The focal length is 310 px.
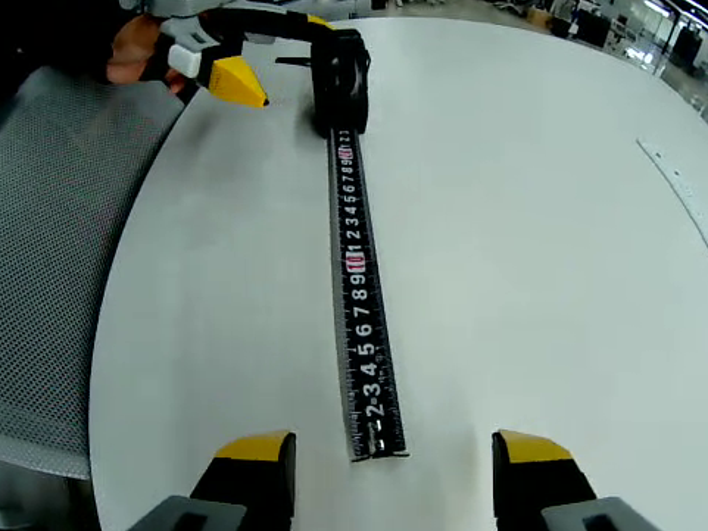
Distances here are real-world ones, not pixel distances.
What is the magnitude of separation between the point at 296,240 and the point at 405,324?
0.292ft

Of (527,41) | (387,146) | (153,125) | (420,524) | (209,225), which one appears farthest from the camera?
(527,41)

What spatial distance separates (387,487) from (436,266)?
0.127 metres

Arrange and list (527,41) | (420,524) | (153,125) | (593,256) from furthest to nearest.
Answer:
1. (527,41)
2. (153,125)
3. (593,256)
4. (420,524)

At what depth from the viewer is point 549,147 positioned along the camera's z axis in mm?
240

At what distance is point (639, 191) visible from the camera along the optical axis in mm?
209

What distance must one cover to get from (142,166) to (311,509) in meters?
0.377

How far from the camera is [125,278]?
0.670ft

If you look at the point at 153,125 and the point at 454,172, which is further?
the point at 153,125

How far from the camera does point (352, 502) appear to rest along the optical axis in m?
0.120

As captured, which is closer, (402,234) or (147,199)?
(402,234)

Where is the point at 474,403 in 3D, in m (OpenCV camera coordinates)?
(0.061, 0.070, 0.139)

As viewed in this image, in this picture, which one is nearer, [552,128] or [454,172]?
[454,172]

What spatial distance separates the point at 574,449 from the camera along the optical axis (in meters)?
0.116

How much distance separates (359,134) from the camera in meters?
0.256

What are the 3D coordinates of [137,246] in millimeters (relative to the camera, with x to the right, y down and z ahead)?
(-185, -20, 220)

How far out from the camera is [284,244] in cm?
20.1

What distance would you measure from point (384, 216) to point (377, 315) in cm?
7.7

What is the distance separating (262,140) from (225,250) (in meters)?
0.124

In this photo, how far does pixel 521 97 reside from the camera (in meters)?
0.291

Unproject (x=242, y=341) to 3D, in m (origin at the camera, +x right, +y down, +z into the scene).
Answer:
(-0.065, 0.043, 0.169)

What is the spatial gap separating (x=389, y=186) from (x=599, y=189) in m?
0.193

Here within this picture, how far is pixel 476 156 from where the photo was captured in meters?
0.233
